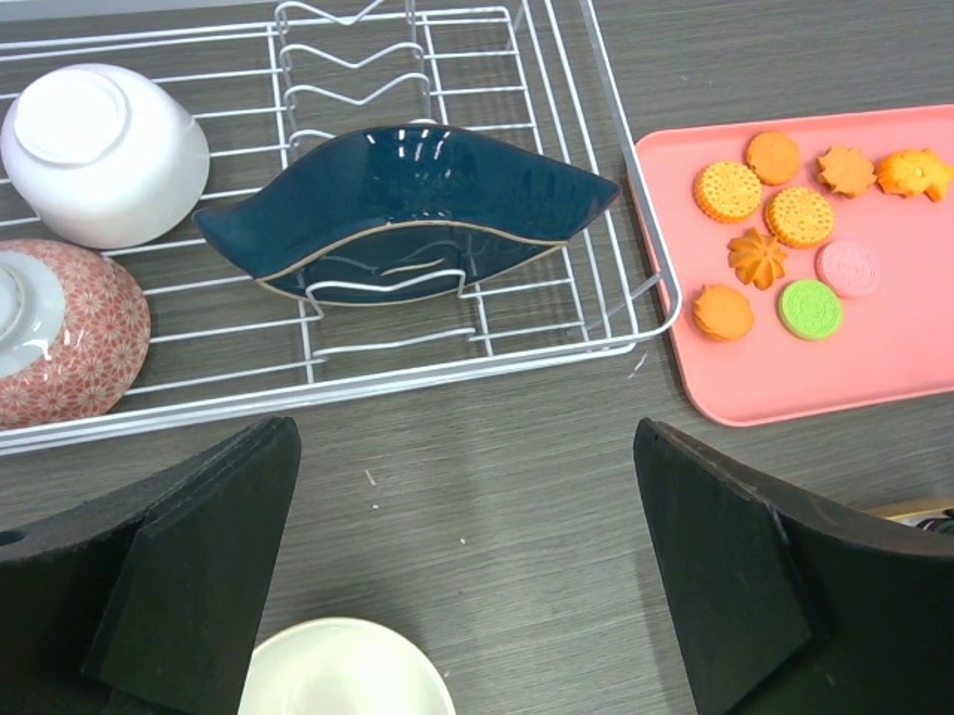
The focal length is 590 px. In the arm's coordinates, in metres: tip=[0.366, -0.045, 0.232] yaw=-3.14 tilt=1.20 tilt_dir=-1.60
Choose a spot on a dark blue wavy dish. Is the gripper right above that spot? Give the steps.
Dark blue wavy dish: pixel (385, 207)
Where the gripper would land: (443, 503)
Gap right in the image: about -0.031 m
Gap up in the image: about 0.113 m
Image right, in the arm's axes = (cos(yaw), sin(yaw)) = (cos(-3.14), sin(-3.14)) = (-1.000, -0.002)
Image up, in the arm's axes = (-sin(yaw), cos(yaw)) = (0.002, -1.000)
Move = gap right * image right + gap up * image up = -0.031 * (-1.000, -0.002) + 0.113 * (0.002, -1.000) = (0.031, -0.113) m
Target = tip + move = (0.366, -0.045) + (0.031, -0.113) = (0.397, -0.158) m
Distance to move = sqrt(0.031^2 + (-0.113)^2) = 0.117 m
Lined up (within 0.02 m)? 0.117 >= 0.02, so no
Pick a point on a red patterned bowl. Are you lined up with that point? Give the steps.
Red patterned bowl: pixel (75, 313)
Where the gripper would land: (443, 503)
Gap right in the image: about -0.192 m
Gap up in the image: about 0.088 m
Image right, in the arm's axes = (cos(yaw), sin(yaw)) = (cos(-3.14), sin(-3.14)) = (-1.000, -0.002)
Image up, in the arm's axes = (-sin(yaw), cos(yaw)) = (0.002, -1.000)
Move = gap right * image right + gap up * image up = -0.192 * (-1.000, -0.002) + 0.088 * (0.002, -1.000) = (0.192, -0.088) m
Target = tip + move = (0.366, -0.045) + (0.192, -0.088) = (0.558, -0.133) m
Distance to move = sqrt(0.192^2 + (-0.088)^2) = 0.211 m
Lined up (within 0.02 m)? 0.211 >= 0.02, so no
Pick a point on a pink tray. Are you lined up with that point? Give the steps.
Pink tray: pixel (892, 346)
Where the gripper would land: (443, 503)
Gap right in the image: about 0.312 m
Gap up in the image: about 0.108 m
Image right, in the arm's axes = (cos(yaw), sin(yaw)) = (cos(-3.14), sin(-3.14)) = (-1.000, -0.002)
Image up, in the arm's axes = (-sin(yaw), cos(yaw)) = (0.002, -1.000)
Move = gap right * image right + gap up * image up = 0.312 * (-1.000, -0.002) + 0.108 * (0.002, -1.000) = (-0.312, -0.109) m
Target = tip + move = (0.366, -0.045) + (-0.312, -0.109) = (0.054, -0.154) m
Distance to move = sqrt((-0.312)^2 + (-0.109)^2) = 0.330 m
Lined up (within 0.02 m)? 0.330 >= 0.02, so no
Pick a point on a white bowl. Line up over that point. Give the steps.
White bowl: pixel (105, 152)
Where the gripper would land: (443, 503)
Gap right in the image: about -0.186 m
Gap up in the image: about 0.174 m
Image right, in the arm's axes = (cos(yaw), sin(yaw)) = (cos(-3.14), sin(-3.14)) = (-1.000, -0.002)
Image up, in the arm's axes = (-sin(yaw), cos(yaw)) = (0.002, -1.000)
Move = gap right * image right + gap up * image up = -0.186 * (-1.000, -0.002) + 0.174 * (0.002, -1.000) = (0.186, -0.174) m
Target = tip + move = (0.366, -0.045) + (0.186, -0.174) = (0.552, -0.219) m
Distance to move = sqrt(0.186^2 + (-0.174)^2) = 0.255 m
Lined up before moving (within 0.02 m)? 0.255 >= 0.02, so no
